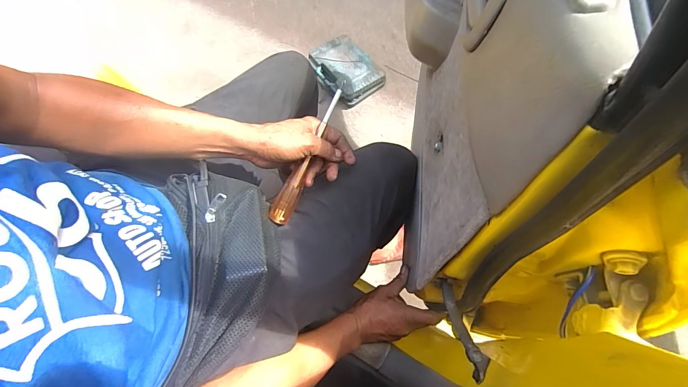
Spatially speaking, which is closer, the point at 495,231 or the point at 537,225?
the point at 537,225

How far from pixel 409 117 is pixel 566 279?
3.023 ft

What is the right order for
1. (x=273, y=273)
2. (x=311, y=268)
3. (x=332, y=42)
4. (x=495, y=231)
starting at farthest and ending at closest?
(x=332, y=42)
(x=311, y=268)
(x=273, y=273)
(x=495, y=231)

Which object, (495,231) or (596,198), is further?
(495,231)

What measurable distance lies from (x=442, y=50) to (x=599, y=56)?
13.86 inches

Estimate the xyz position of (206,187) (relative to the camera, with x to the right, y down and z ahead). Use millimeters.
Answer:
(-165, -8, 412)

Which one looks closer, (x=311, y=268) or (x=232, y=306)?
(x=232, y=306)

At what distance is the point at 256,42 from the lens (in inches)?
50.98

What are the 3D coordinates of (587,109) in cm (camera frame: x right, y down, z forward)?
(12.7, -4.4, 18.0)

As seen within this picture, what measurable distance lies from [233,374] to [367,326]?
209mm

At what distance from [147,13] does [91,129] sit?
1232 mm

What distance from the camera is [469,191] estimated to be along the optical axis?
1.056ft

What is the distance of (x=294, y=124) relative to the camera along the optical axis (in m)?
0.45

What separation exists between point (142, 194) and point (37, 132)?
0.12 metres

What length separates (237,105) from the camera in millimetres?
546

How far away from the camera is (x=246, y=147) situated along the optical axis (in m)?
0.43

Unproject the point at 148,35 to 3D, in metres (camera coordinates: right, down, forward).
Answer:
(-0.742, -0.603, 1.306)

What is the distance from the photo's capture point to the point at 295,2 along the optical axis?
132.1 centimetres

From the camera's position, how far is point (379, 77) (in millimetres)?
1161

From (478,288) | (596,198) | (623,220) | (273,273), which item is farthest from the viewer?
(273,273)

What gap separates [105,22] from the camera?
1304 millimetres

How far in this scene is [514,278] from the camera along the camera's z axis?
1.206ft

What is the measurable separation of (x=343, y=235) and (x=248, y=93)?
0.938ft
